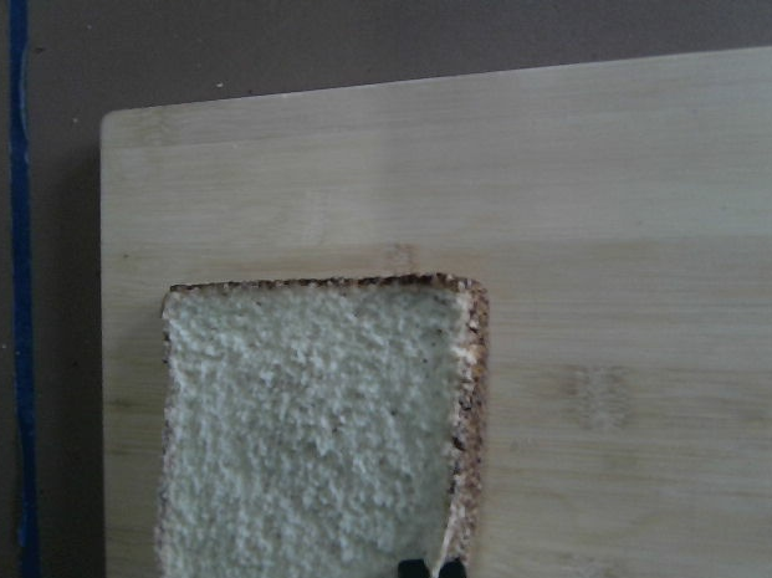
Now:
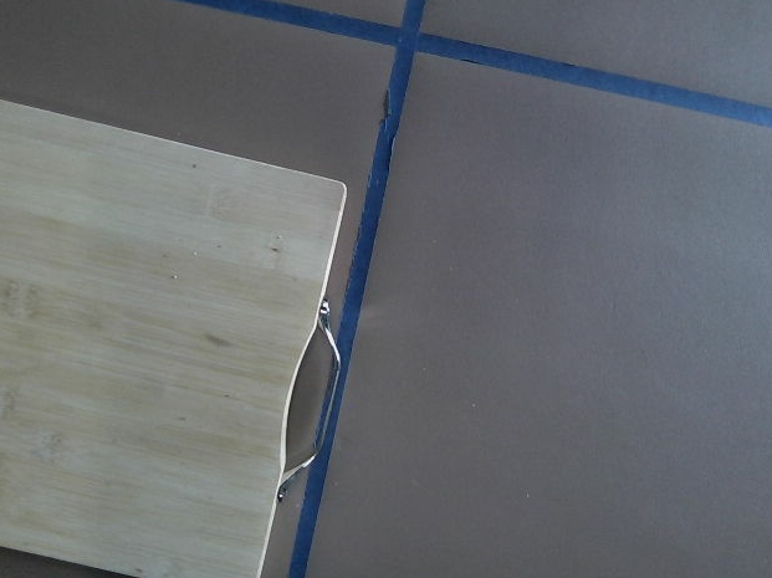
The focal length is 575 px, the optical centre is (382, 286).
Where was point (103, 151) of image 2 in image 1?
[691, 99]
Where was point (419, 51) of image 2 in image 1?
out of view
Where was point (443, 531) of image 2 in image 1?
out of view
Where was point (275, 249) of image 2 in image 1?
out of view
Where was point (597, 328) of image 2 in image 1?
out of view
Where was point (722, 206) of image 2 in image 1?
out of view
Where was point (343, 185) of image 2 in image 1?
out of view
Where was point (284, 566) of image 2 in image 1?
out of view
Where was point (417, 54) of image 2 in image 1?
out of view
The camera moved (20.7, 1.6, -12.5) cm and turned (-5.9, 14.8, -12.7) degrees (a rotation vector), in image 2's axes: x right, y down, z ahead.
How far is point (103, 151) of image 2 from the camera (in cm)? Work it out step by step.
Same point in image 1: (691, 99)
Lens distortion: small
Without the rotation = (691, 99) rotated by (5.9, -14.8, 12.7) degrees = (563, 108)
Parallax in x = 563 - 103 = 460 px
Pixels from centre = 563 - 382 = 181 px
Depth = (focal length * move right - pixels from centre * move ahead) / parallax = (575 * 20.7 - 181 * (-12.5)) / 460 = (11902.5 - (-2262.5)) / 460 = 14165 / 460 = 30.8 cm
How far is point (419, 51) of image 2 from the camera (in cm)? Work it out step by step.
Same point in image 1: out of view, so can't triangulate
Depth ≈ 31.7 cm
